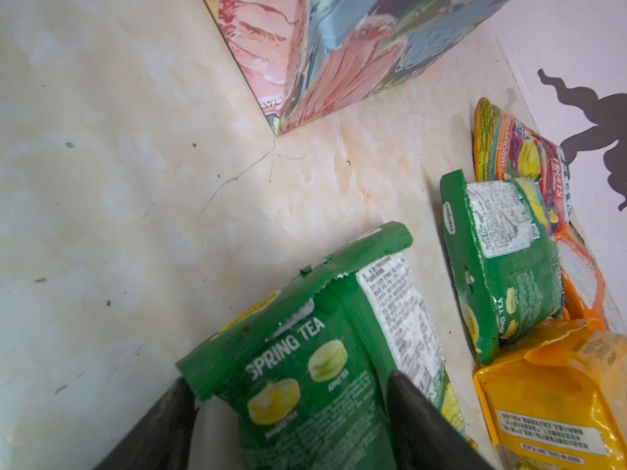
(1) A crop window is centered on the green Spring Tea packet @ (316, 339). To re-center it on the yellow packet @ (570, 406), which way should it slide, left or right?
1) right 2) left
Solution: 1)
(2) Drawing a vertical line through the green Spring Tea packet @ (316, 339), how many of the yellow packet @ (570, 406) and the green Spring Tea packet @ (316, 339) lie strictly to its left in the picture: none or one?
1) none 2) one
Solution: 1)
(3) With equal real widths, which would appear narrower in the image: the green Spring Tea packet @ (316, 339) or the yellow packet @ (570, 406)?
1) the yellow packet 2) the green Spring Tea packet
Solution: 1)
